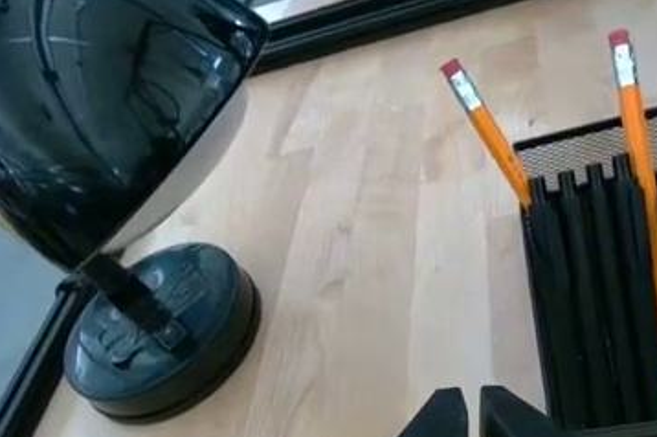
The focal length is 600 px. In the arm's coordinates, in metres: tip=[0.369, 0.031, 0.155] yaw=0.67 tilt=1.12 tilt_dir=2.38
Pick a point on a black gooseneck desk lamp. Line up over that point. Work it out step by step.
Black gooseneck desk lamp: pixel (89, 59)
Where the gripper would land: below the image
Offset right in the image ≈ -0.113 m
Offset up in the image ≈ 0.136 m
Image right, in the arm's axes = (cos(yaw), sin(yaw)) = (cos(0.67), sin(0.67)) = (0.784, 0.621)
Image up, in the arm's axes = (-sin(yaw), cos(yaw)) = (-0.621, 0.784)
Move = offset right * image right + offset up * image up = -0.113 * (0.784, 0.621) + 0.136 * (-0.621, 0.784) = (-0.173, 0.036) m
New position = tip + move = (0.369, 0.031) + (-0.173, 0.036) = (0.196, 0.067) m
Distance to move = sqrt((-0.173)^2 + 0.036^2) = 0.177 m
Lined up before the move (within 0.02 m)? 0.177 >= 0.02, so no
